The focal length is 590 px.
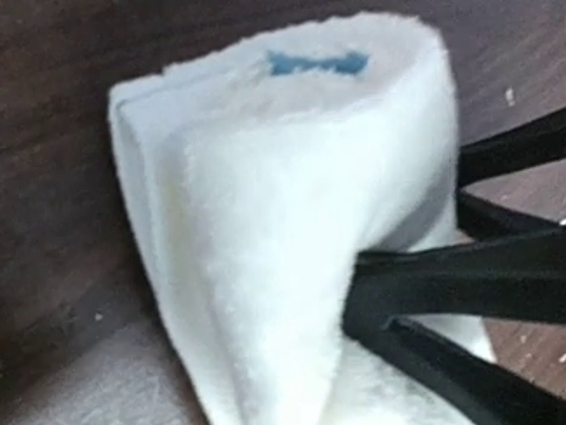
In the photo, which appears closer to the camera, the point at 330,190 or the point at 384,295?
the point at 330,190

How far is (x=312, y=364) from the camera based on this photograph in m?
0.12

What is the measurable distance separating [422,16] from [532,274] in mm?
123

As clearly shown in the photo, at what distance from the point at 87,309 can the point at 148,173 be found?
4.0cm

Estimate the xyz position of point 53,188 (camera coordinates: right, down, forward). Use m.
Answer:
(-0.051, -0.005, 0.124)

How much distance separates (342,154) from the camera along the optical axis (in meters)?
0.10

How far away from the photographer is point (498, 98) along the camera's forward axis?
0.707 ft

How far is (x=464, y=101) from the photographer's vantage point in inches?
8.00

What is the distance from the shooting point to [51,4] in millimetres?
122

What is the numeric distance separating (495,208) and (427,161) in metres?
0.06

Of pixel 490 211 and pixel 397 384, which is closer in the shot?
pixel 397 384

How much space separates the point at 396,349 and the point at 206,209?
5.7cm

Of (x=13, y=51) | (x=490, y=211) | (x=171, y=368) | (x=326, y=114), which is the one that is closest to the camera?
(x=326, y=114)

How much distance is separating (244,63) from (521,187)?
143 millimetres

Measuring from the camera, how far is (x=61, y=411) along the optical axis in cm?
12.5

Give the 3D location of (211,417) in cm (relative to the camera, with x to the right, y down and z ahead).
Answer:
(-1.8, 5.2, 14.2)

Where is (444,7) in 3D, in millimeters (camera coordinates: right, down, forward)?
(59, -74, 198)

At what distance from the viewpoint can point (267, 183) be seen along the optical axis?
0.311ft

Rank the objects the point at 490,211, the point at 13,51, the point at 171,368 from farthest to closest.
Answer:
the point at 490,211, the point at 171,368, the point at 13,51

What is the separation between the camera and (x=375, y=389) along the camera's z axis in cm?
12.7

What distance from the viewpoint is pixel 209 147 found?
95mm

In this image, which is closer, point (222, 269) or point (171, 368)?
point (222, 269)
